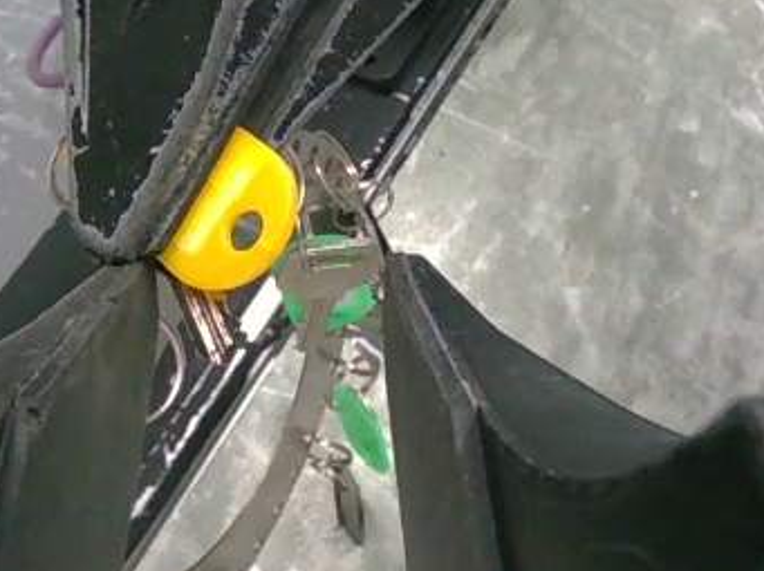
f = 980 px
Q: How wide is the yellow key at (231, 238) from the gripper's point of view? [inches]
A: 0.6 in.
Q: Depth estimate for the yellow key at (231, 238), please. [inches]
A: 5.4 in.
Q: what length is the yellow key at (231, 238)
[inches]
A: 0.9 in.
